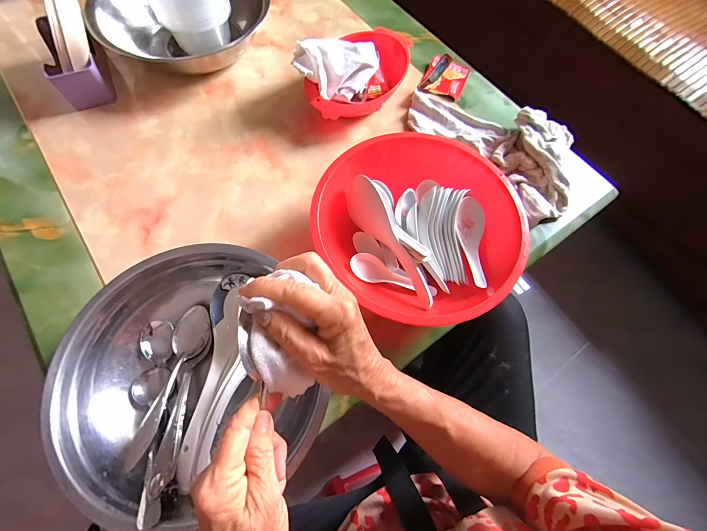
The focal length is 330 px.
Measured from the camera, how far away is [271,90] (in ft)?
1.80

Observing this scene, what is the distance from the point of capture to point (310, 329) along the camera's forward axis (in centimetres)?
24.6

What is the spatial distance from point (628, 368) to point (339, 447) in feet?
3.30

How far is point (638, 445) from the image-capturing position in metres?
0.80

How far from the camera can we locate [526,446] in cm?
30.0

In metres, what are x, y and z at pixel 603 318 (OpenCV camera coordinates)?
(0.788, 0.166, 1.035)

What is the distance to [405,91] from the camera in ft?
1.86

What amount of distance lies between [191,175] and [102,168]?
5.14 inches

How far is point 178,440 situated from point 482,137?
0.56 metres

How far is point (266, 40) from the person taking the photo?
60.2 centimetres

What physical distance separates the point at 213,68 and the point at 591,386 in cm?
109.7

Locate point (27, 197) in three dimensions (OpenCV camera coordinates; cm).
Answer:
(-45.5, -9.4, 45.8)

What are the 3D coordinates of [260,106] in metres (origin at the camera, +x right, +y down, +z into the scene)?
(-0.152, -0.260, 0.537)

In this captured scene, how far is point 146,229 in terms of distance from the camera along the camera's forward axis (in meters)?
0.45

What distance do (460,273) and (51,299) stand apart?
0.51 m

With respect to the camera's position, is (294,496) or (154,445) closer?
(154,445)

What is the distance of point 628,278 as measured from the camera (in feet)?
3.00

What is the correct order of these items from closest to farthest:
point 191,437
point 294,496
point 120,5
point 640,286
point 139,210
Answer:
point 191,437
point 139,210
point 120,5
point 294,496
point 640,286

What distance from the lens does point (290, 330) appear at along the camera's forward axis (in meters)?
0.24

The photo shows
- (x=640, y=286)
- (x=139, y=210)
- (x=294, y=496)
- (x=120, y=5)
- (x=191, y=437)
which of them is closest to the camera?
(x=191, y=437)

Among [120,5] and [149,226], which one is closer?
[149,226]

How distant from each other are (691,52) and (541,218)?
638 mm

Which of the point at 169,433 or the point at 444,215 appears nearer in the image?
the point at 169,433
